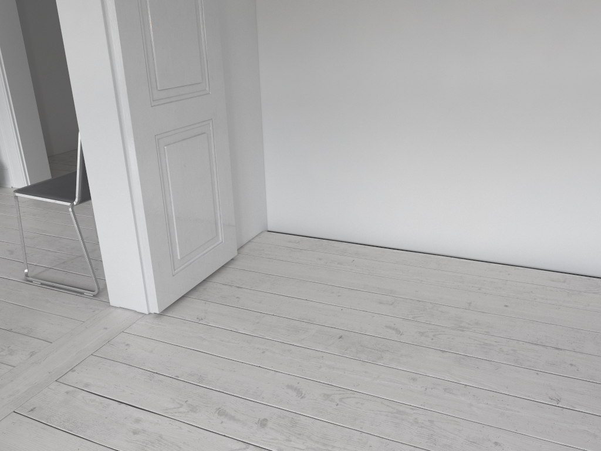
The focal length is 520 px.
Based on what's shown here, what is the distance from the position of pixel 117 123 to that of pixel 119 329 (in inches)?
33.4

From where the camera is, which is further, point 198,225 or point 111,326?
point 198,225

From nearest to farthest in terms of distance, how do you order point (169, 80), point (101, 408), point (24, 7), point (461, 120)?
point (101, 408) < point (169, 80) < point (461, 120) < point (24, 7)

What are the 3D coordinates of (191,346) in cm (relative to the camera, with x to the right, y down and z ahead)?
(-43, 48, 205)

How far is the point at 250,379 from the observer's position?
1.85 meters

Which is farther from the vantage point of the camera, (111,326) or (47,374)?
(111,326)

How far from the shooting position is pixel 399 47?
101 inches

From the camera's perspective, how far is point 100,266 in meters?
2.76

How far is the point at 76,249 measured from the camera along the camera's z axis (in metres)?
3.00

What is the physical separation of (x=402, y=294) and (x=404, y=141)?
824mm

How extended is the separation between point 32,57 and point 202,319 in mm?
4029

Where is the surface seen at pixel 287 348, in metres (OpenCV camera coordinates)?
(-0.05, 0.48, 2.01)

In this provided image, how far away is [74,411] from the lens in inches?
67.4

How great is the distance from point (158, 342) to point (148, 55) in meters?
1.12

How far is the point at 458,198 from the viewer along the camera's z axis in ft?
8.85

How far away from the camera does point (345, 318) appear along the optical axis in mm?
2206

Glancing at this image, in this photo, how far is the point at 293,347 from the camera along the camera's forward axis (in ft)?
6.63

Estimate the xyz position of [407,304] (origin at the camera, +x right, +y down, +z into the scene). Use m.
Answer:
(0.47, 0.36, 2.30)

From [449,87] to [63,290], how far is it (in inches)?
83.3

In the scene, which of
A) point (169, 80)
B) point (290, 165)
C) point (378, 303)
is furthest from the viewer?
point (290, 165)

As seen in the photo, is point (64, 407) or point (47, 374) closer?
point (64, 407)

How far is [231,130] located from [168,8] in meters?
0.77

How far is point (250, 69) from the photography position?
2831 millimetres
